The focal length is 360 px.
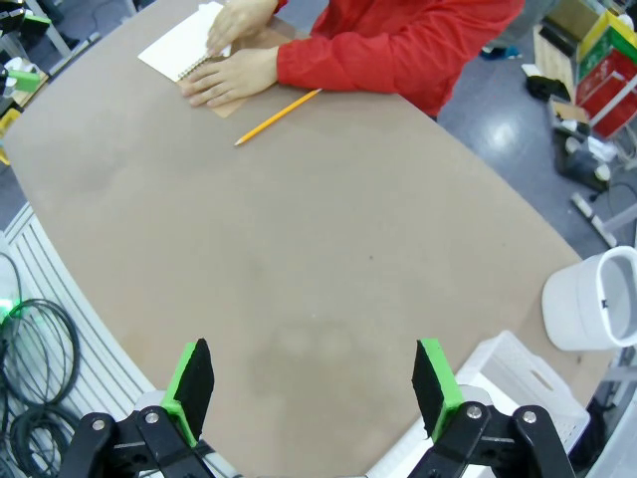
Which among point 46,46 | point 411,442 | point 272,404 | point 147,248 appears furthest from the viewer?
point 46,46

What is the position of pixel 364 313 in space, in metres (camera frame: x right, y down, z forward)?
(0.061, 0.087, 0.478)

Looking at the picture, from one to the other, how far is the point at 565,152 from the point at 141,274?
2002mm

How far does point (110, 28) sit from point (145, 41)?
183.5 cm

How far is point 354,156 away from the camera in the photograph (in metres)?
0.540

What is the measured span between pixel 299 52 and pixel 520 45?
208.8 cm

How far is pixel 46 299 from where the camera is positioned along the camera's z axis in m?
0.610

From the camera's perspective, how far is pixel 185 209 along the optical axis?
512 millimetres

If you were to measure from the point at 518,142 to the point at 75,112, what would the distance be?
1825 millimetres

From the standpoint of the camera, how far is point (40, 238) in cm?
64.0

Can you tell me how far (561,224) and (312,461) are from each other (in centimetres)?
164.5

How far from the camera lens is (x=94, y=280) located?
18.87 inches

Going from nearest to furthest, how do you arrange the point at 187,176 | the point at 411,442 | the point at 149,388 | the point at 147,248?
1. the point at 411,442
2. the point at 147,248
3. the point at 187,176
4. the point at 149,388

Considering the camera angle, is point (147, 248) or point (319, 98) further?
point (319, 98)

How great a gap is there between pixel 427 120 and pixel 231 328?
1.470ft

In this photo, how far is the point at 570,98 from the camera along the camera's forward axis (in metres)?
1.684

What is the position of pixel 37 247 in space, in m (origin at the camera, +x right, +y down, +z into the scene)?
(-0.633, -0.002, 0.636)

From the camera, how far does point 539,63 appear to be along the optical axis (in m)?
1.748

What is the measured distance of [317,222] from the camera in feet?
1.675

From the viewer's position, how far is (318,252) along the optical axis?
0.499m

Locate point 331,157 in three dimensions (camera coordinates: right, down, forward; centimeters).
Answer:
(1.9, -13.7, 53.8)

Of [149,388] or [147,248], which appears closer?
[147,248]

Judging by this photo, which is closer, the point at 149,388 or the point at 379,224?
the point at 379,224
